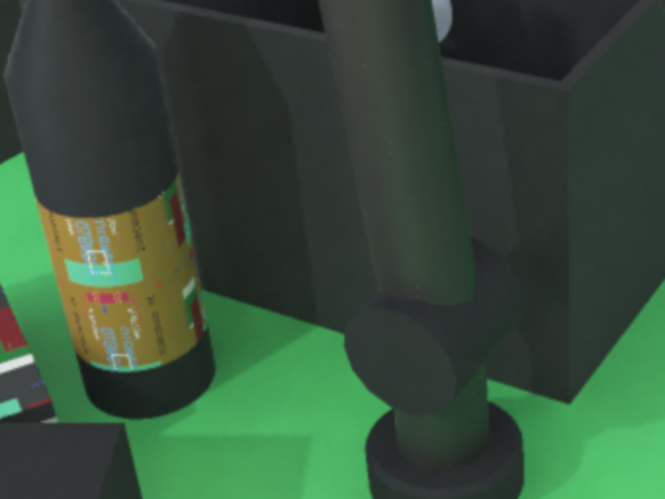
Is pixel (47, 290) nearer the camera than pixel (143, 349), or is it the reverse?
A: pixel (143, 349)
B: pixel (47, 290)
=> A
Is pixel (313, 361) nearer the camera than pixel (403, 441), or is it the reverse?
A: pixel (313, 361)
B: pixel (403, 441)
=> B
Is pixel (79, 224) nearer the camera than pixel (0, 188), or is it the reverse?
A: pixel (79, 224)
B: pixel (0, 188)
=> A
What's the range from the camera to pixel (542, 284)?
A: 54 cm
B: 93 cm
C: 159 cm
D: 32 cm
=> B
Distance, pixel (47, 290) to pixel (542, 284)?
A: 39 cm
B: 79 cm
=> A
